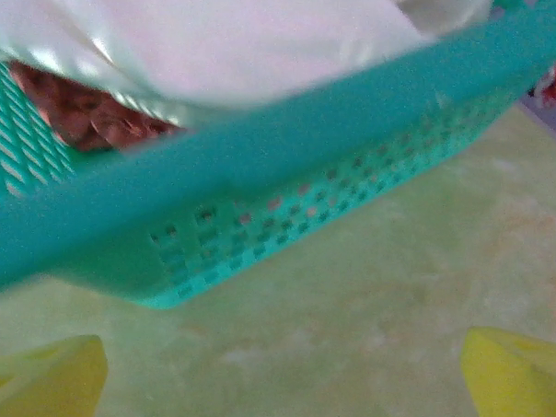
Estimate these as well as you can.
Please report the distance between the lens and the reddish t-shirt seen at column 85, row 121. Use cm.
18.2 cm
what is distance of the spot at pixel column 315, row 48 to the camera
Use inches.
4.3 in
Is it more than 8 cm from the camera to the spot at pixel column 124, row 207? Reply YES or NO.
NO
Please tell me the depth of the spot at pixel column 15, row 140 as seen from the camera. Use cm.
12.5 cm
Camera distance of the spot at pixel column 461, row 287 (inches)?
6.1 in
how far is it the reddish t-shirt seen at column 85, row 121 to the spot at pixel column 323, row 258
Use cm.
13.9 cm
